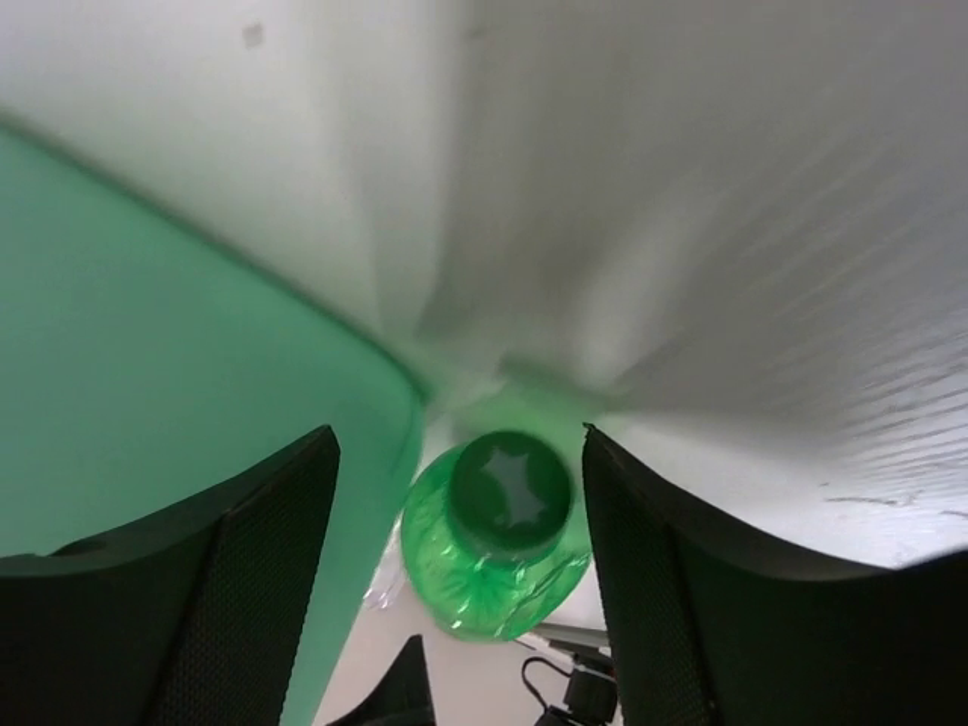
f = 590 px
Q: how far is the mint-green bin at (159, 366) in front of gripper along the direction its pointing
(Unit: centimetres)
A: 0.9 centimetres
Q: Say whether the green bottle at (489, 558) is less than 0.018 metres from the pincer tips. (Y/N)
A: N
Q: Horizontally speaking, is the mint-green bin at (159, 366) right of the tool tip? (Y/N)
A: N
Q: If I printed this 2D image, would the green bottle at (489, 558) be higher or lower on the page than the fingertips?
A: lower
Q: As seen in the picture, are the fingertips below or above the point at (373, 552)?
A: above
